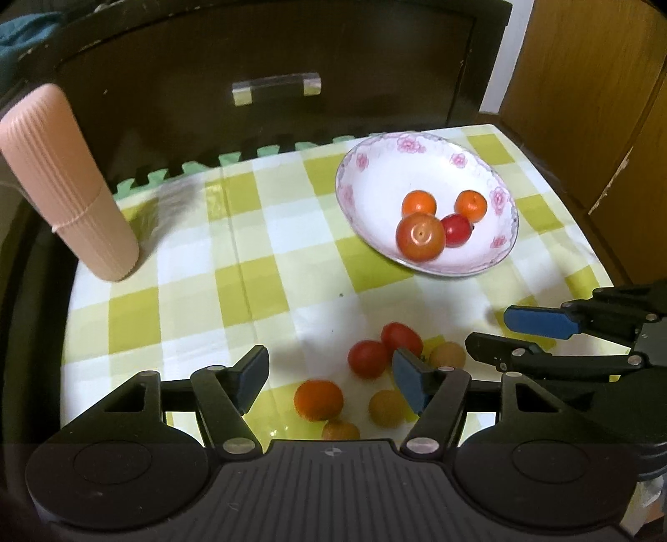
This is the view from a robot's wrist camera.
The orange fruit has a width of 3.3 centimeters.
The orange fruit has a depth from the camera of 18.9 centimeters.
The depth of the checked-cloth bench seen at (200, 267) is 26.1 centimeters.
